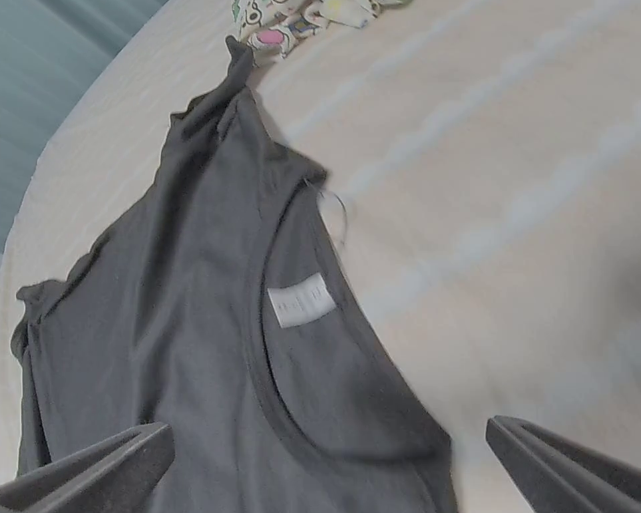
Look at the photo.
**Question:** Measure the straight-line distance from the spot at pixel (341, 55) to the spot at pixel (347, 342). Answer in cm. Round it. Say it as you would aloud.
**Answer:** twenty-three centimetres

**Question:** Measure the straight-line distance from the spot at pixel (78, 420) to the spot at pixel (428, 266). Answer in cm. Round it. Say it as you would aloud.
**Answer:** thirty-five centimetres

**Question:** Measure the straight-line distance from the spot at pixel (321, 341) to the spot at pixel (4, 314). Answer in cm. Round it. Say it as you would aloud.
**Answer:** eighty-five centimetres

